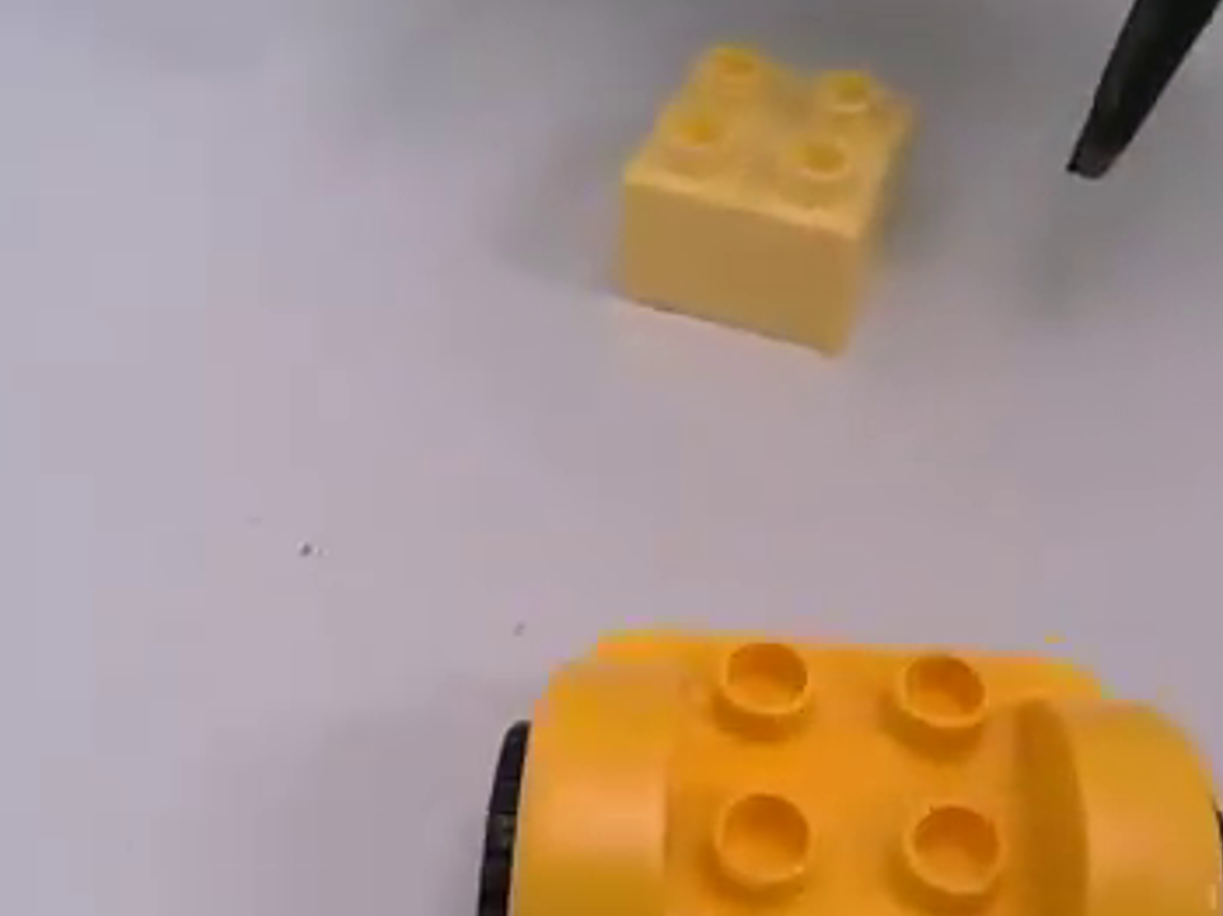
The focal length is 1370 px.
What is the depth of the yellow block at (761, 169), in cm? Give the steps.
Physical span ≈ 3.5 cm
Endpoints: (722, 322), (788, 68)
Span in the image = √((788 - 722)² + (322 - 68)²) = 262 px
Distance from the camera = focal length · physical span / span in the image = 1370 · 3.5 / 262 = 18.3 cm
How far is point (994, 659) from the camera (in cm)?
12.8
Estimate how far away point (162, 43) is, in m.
0.215
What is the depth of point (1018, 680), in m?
0.127
